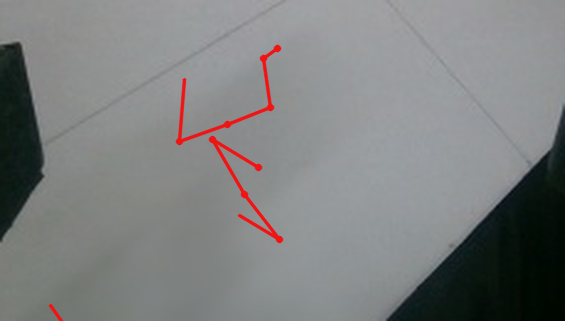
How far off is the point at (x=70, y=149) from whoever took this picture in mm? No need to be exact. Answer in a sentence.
The camera is separated from the point at (x=70, y=149) by 163mm.
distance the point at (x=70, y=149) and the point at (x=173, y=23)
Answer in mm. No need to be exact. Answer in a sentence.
The Euclidean distance from the point at (x=70, y=149) to the point at (x=173, y=23) measures 57mm.
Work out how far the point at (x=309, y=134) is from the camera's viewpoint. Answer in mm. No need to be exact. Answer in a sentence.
Relative to the camera, the point at (x=309, y=134) sits at a depth of 187mm.
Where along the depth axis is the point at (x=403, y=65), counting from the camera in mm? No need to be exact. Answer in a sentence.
Measured from the camera, the point at (x=403, y=65) is 208mm away.
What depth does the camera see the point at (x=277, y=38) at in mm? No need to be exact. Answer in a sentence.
In this image, the depth of the point at (x=277, y=38) is roughly 195mm.
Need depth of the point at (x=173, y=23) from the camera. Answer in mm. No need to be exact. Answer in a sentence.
From the lens, the point at (x=173, y=23) is about 186mm away.
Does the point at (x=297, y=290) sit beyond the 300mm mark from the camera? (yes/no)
No.
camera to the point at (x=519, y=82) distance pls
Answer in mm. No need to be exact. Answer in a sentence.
From the lens, the point at (x=519, y=82) is about 221mm away.
